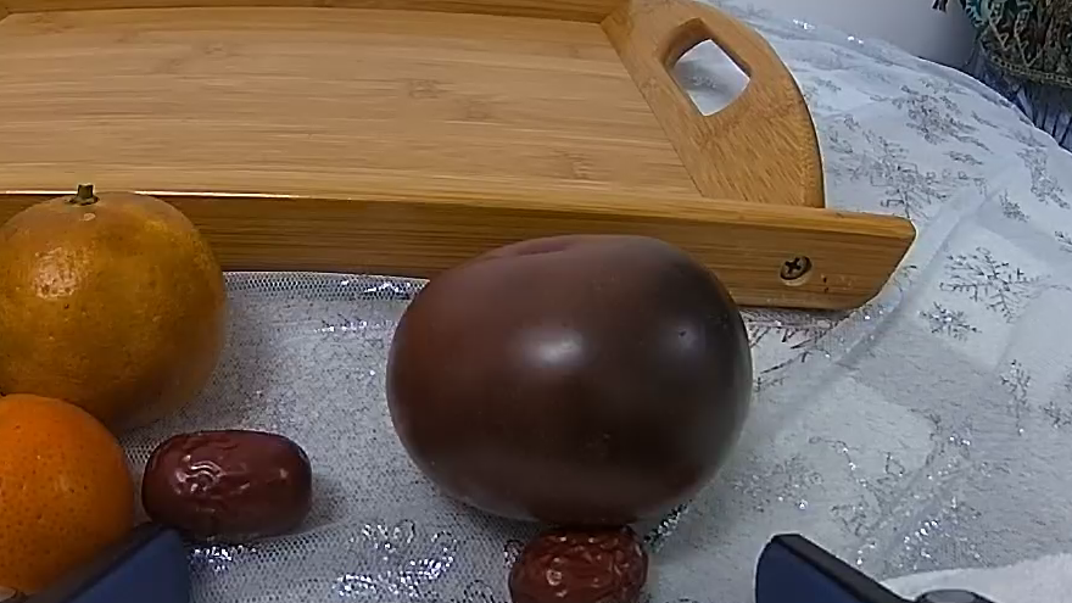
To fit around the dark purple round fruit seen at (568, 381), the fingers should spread 6.2 cm.
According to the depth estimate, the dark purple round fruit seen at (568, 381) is 13.9 cm from the camera.
